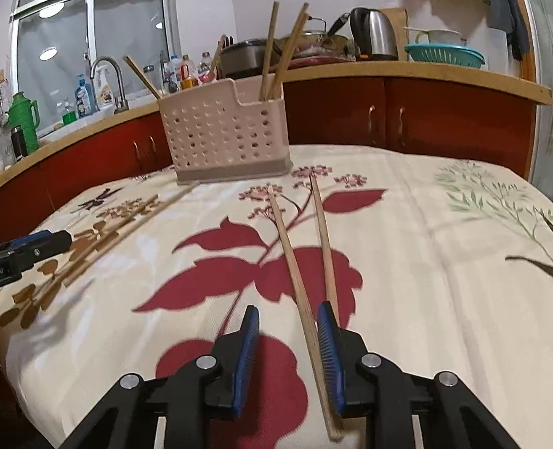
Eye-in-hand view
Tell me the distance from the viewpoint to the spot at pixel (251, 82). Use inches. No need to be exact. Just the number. 14
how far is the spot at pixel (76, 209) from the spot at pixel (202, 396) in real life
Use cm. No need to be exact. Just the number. 56
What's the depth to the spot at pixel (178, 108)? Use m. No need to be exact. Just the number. 0.33
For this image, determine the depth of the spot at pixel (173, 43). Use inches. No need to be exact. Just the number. 51
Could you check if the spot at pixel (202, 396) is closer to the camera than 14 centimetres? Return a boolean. true
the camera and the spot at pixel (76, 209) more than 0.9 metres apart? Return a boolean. false
